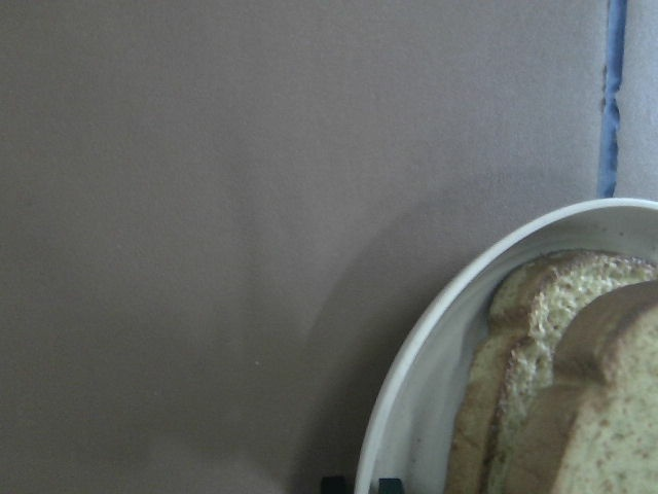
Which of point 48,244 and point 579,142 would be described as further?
point 579,142

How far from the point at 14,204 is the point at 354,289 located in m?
0.102

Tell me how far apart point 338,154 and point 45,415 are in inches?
4.57

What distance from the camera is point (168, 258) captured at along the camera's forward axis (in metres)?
0.142

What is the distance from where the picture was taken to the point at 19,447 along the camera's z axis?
132 mm

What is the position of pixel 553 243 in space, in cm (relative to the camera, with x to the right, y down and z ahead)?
(7.8, -0.2, 16.6)

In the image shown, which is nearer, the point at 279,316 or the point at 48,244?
the point at 48,244

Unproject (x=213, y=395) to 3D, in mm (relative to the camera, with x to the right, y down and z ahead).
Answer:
(-36, 45, 148)

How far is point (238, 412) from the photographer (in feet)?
0.495

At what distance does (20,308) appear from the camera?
0.428 ft

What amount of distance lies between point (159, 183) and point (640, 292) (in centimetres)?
13.8

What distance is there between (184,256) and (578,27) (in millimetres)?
173

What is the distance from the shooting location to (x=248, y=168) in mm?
149

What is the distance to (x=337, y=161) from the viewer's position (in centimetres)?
15.8

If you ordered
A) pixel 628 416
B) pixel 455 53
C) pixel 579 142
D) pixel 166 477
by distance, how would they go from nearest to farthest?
pixel 628 416 < pixel 166 477 < pixel 455 53 < pixel 579 142

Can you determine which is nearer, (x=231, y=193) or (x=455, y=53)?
(x=231, y=193)

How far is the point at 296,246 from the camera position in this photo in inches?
6.09

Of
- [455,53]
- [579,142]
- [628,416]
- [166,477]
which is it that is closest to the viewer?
[628,416]

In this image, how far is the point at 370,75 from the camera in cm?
16.0

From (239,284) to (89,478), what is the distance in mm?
70

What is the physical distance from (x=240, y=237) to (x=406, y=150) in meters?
0.065

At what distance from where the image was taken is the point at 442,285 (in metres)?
0.173

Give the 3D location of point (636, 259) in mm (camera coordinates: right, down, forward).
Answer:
(109, 4, 169)
